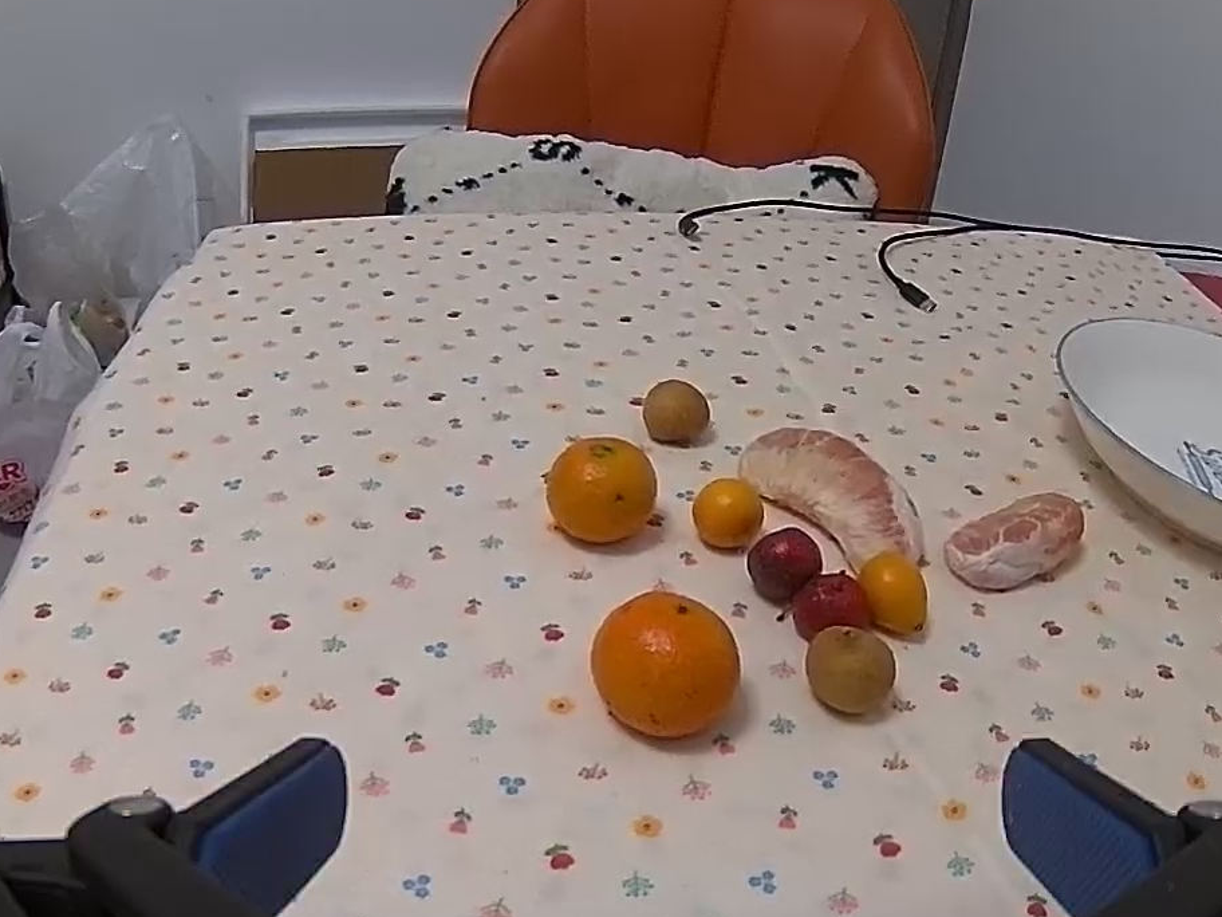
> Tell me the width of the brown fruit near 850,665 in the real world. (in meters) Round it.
0.03 m.
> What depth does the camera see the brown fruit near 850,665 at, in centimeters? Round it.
29 cm.
